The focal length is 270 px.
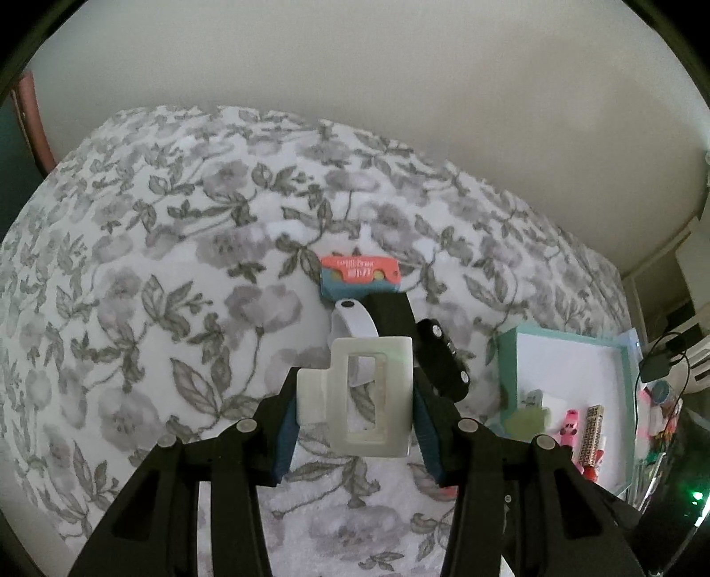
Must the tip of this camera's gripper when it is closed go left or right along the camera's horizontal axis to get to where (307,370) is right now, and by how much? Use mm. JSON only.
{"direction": "left", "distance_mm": 18}

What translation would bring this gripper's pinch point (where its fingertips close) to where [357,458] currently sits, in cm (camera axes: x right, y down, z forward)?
(0.3, 8.4, 5.7)

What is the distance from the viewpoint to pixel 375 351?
0.109 meters

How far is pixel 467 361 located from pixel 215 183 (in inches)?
13.52

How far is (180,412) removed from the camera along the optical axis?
174 millimetres

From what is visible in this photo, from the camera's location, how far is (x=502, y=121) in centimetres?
32.1

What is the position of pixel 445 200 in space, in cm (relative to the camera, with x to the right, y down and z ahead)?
(12.4, -14.1, 33.3)

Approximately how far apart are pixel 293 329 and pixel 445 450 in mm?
172

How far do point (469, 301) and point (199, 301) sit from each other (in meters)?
0.264

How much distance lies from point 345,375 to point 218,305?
16.1cm

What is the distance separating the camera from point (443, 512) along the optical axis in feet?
0.577

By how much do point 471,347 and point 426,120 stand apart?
1.198 ft

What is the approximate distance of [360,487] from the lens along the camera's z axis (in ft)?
0.585

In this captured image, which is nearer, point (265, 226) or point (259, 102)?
point (265, 226)

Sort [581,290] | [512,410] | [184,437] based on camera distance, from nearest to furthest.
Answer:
[184,437] → [512,410] → [581,290]

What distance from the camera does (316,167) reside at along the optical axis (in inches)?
12.37

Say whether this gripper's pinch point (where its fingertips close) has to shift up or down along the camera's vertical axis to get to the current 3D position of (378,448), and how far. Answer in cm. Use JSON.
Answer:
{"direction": "down", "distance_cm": 2.4}

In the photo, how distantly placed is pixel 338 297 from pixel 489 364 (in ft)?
0.533

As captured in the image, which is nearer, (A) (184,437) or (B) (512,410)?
(A) (184,437)

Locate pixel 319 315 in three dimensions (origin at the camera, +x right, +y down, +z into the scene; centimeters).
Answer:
(-2.9, 0.9, 23.3)

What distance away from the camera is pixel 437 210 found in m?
0.319

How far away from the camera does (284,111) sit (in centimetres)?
39.3

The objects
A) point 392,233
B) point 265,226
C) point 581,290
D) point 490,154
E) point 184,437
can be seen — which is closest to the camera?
point 184,437

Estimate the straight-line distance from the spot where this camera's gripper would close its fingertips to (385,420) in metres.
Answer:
0.033

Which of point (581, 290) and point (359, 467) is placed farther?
point (581, 290)

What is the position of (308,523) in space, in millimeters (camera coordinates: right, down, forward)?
(-34, 167, 157)

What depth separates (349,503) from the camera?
0.561ft
